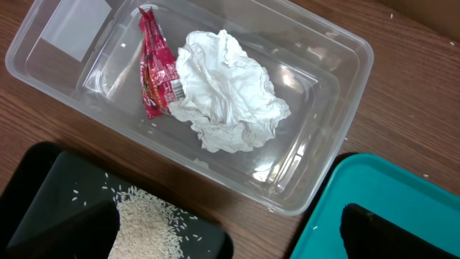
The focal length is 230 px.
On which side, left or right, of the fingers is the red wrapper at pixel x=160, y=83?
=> The answer is left.
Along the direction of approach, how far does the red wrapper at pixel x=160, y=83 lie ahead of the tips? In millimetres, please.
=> 222 millimetres along the approach axis.
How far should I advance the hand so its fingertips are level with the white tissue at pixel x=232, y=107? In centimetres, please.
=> 20.0 centimetres.
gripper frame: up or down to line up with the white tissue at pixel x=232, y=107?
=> Shift down.
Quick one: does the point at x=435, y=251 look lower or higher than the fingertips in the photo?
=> In the photo, the point at x=435, y=251 appears lower than the fingertips.
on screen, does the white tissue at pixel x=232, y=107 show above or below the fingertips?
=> In the photo, the white tissue at pixel x=232, y=107 is above the fingertips.
